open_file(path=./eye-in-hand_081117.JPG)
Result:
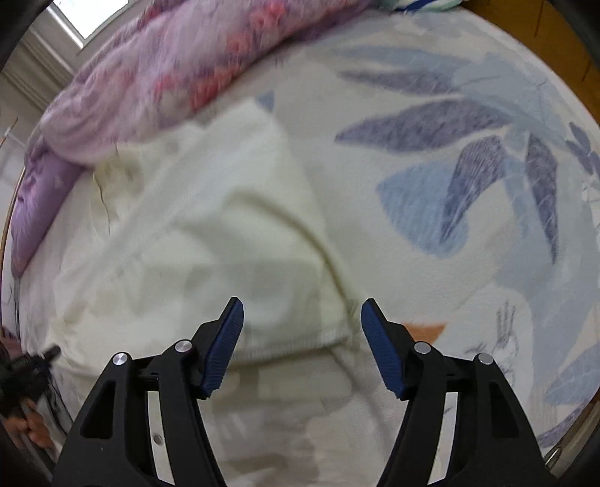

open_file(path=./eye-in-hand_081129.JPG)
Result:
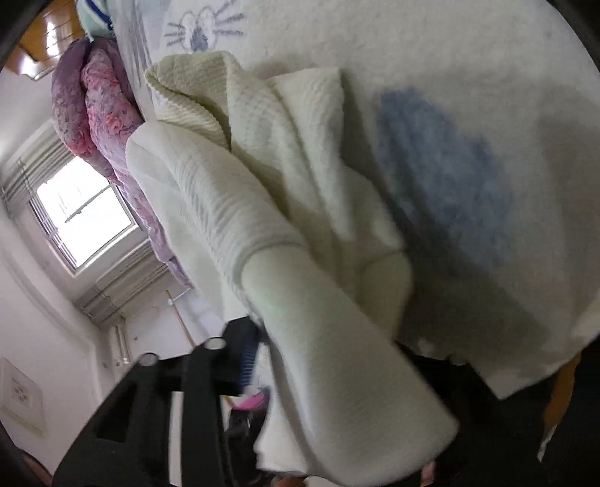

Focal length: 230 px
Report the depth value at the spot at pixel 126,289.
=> Roughly 285 cm
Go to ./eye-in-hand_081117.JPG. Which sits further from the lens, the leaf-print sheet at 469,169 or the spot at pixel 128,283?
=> The spot at pixel 128,283
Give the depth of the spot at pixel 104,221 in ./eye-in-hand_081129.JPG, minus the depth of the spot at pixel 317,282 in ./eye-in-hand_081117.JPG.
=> 235 cm
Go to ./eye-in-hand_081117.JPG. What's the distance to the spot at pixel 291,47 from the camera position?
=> Roughly 31 cm
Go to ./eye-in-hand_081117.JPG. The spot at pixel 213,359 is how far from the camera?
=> Roughly 7 cm
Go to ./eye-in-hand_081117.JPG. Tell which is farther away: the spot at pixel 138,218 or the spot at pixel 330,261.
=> The spot at pixel 138,218
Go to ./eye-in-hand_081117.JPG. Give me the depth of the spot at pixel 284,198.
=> Roughly 19 cm
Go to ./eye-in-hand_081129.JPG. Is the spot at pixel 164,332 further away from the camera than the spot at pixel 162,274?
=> No
